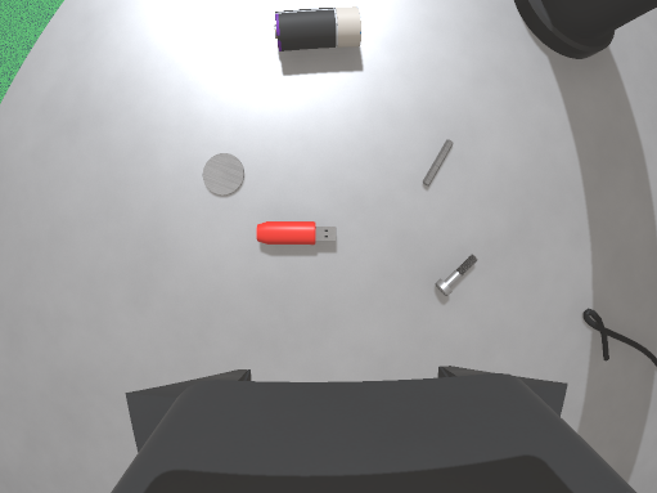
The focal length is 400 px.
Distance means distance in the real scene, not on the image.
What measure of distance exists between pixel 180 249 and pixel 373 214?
122 millimetres

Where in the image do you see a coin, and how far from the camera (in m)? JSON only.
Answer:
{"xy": [223, 174], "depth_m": 0.234}

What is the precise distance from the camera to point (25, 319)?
0.768 feet

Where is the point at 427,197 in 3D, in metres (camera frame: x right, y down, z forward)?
(0.062, -0.031, 0.244)

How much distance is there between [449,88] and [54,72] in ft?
0.911

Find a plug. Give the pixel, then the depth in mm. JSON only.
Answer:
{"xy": [293, 233], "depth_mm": 228}

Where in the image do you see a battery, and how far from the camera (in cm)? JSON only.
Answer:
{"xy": [318, 28], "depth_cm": 20.9}

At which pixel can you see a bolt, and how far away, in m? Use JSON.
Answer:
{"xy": [455, 276], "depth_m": 0.240}

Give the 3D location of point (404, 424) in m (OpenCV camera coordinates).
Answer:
(0.016, 0.035, 0.074)

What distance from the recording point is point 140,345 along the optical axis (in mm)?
240

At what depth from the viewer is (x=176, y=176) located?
23.4 centimetres

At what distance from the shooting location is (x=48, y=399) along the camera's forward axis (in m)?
0.239

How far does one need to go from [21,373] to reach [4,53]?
1.414 m

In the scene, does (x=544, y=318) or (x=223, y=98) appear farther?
(x=544, y=318)

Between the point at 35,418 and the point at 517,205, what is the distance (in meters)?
0.400

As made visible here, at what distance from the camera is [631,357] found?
0.864ft

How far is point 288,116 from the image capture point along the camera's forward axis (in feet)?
0.772

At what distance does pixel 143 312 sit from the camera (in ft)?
0.784

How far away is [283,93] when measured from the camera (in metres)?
0.234
